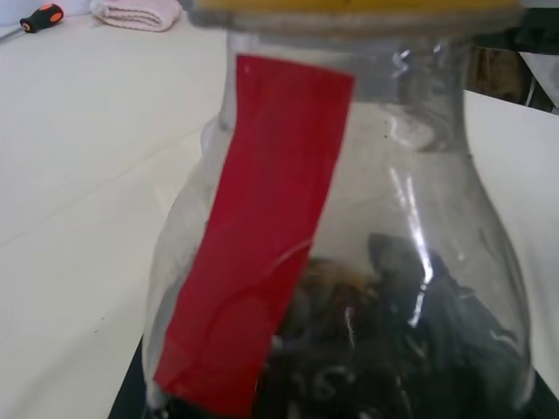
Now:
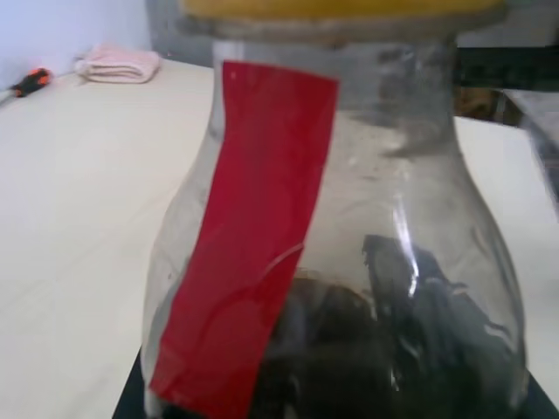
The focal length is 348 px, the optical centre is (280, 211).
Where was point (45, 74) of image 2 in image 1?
[58, 11]
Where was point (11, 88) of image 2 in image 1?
[20, 22]
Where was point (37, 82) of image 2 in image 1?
[49, 19]
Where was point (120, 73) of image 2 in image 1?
[138, 19]
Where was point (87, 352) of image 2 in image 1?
[90, 296]
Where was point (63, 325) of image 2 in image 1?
[65, 265]
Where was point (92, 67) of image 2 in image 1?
[108, 9]
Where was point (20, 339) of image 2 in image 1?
[18, 275]
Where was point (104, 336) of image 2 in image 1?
[109, 281]
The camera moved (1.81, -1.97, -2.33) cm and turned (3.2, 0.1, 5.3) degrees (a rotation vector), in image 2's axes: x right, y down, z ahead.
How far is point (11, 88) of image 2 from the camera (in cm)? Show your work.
Match in image 1: (20, 22)
Lens distortion: too large to triangulate
Depth ≈ 51.6 cm
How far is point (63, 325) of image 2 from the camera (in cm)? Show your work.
Match in image 1: (65, 265)
Lens distortion: small
Corrected for the turn = (65, 265) rotated by (-3.2, -0.1, -5.3) degrees = (68, 305)
Parallax in y = 305 − 325 = -20 px
Pixels from centre = 305 − 211 = 94 px
Depth = (focal length × move down − pixels from centre × move ahead) ÷ parallax = (348 × (-1.97) − 94 × (-2.33)) ÷ (-20) = (-685.56 − (-219.02)) ÷ (-20) = -466.54 ÷ (-20) = 23.3 cm
